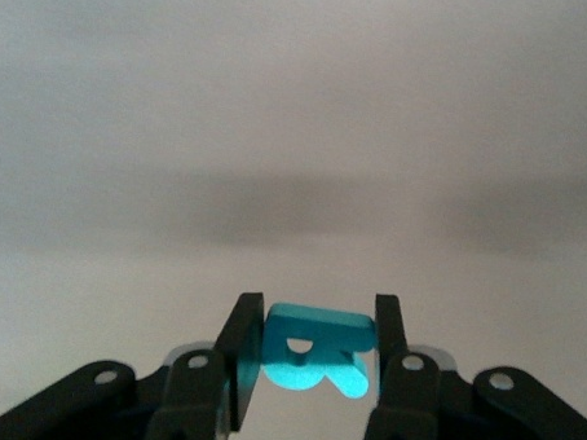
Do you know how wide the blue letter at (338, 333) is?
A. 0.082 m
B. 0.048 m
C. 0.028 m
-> C. 0.028 m
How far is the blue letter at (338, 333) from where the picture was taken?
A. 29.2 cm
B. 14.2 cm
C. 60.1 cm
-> B. 14.2 cm
